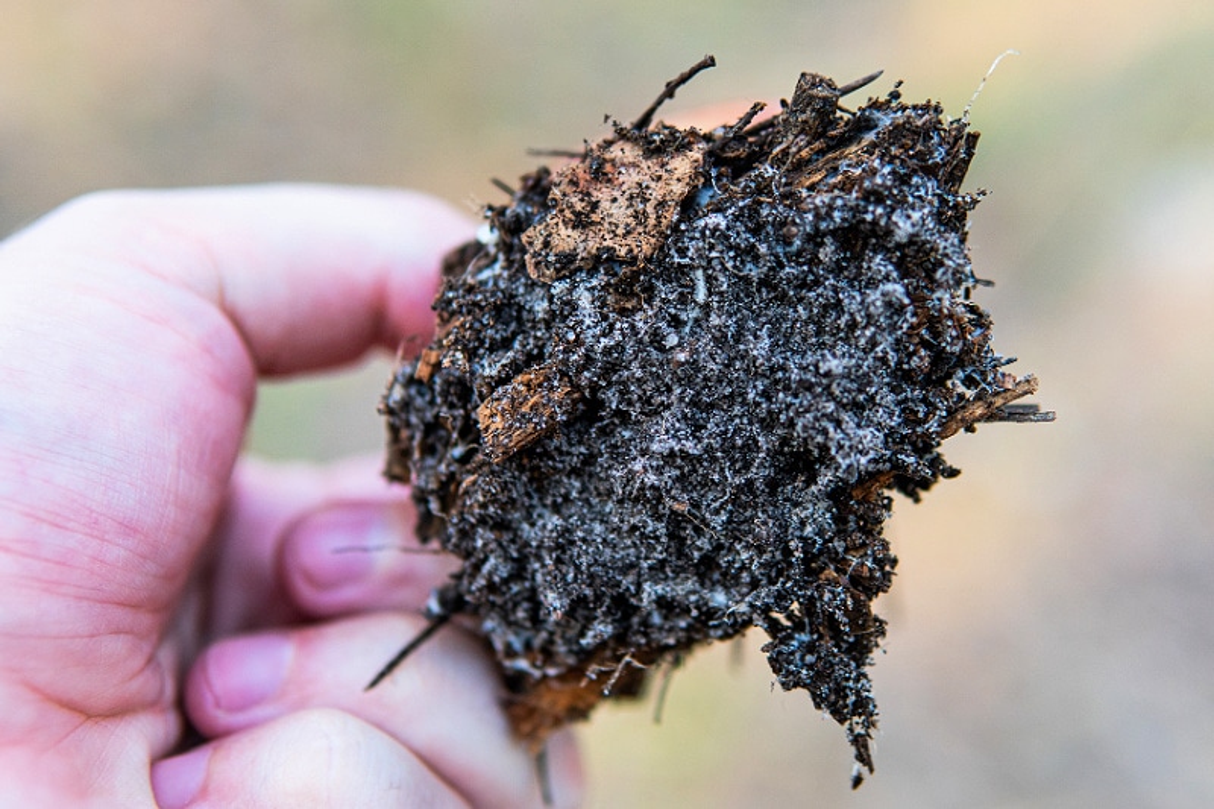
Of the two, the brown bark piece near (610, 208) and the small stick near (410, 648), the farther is the small stick.
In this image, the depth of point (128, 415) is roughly 13.0 centimeters.
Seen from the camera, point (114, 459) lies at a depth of 12.7 centimeters.
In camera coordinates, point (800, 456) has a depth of 11.5 centimeters.
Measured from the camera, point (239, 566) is 18.4 centimeters away.
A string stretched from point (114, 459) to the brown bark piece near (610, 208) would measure 6.9 centimeters.
